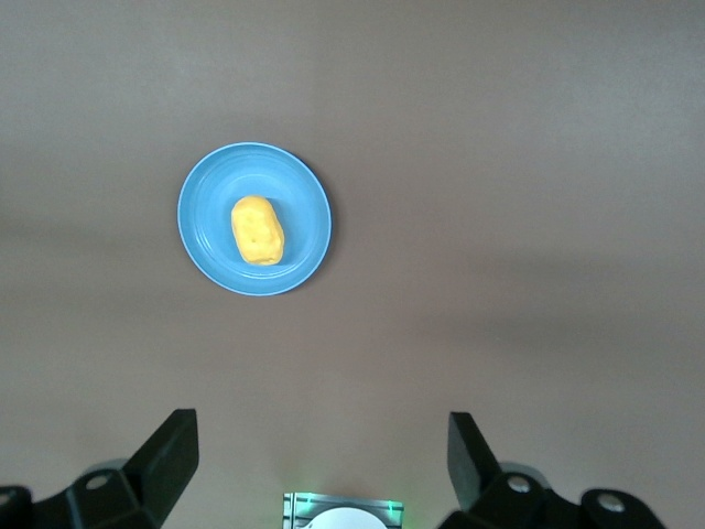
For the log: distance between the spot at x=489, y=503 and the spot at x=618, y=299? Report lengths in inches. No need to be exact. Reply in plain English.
The distance from the spot at x=489, y=503 to the spot at x=618, y=299 is 23 in.
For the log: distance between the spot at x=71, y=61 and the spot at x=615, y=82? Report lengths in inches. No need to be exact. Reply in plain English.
The distance from the spot at x=71, y=61 to the spot at x=615, y=82 is 26 in.
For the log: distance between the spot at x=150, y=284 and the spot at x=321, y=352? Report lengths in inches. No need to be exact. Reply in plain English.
The distance from the spot at x=150, y=284 to the spot at x=321, y=352 is 10 in.
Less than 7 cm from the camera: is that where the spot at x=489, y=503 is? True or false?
false
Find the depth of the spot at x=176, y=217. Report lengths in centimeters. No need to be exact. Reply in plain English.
The spot at x=176, y=217 sits 57 cm from the camera.
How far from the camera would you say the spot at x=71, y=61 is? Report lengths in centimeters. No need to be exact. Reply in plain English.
The estimated depth of the spot at x=71, y=61 from the camera is 52 cm.
